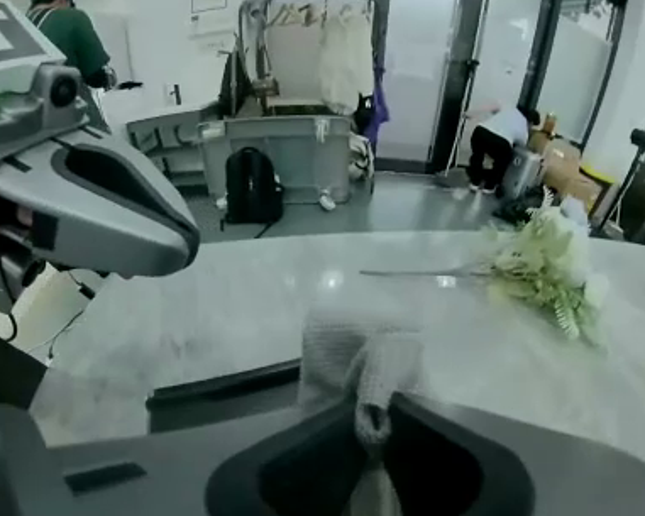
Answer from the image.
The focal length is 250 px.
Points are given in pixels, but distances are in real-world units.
the spot at [281, 68] distance from the spot at [261, 344]: 2.34 m.
cloth pixel: [358, 356]
